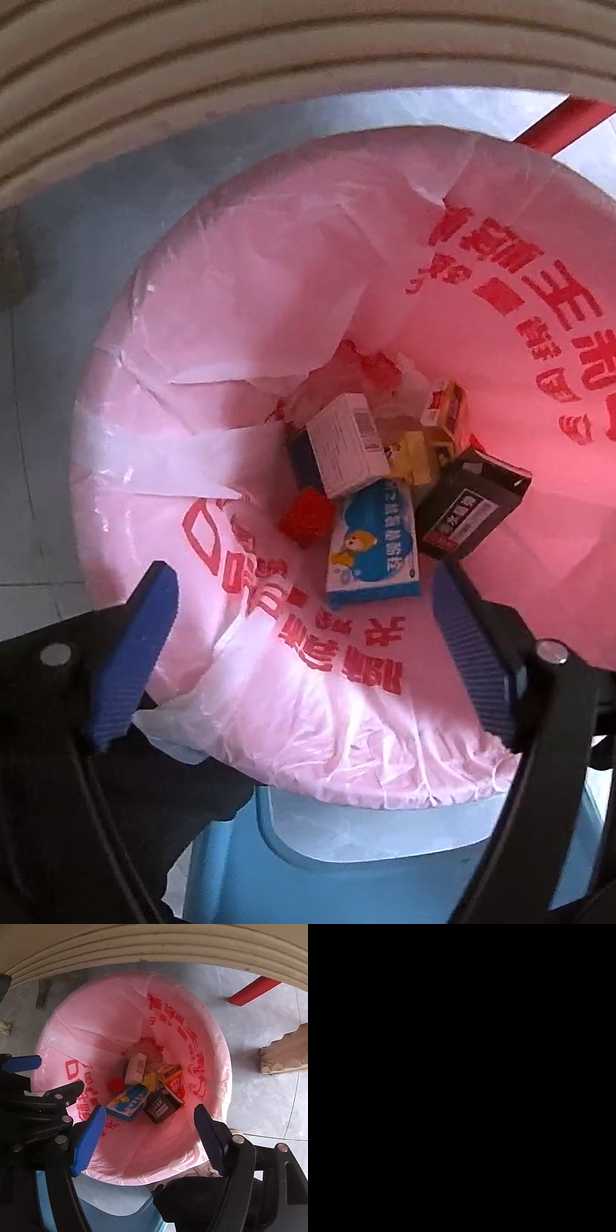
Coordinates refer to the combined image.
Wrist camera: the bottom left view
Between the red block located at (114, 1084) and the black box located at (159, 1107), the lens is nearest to the black box.
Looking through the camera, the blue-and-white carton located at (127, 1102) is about 33 cm away.
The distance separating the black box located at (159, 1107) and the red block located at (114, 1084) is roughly 12 cm.
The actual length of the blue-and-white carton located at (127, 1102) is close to 9 cm.
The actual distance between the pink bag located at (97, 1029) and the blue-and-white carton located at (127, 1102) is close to 16 cm.
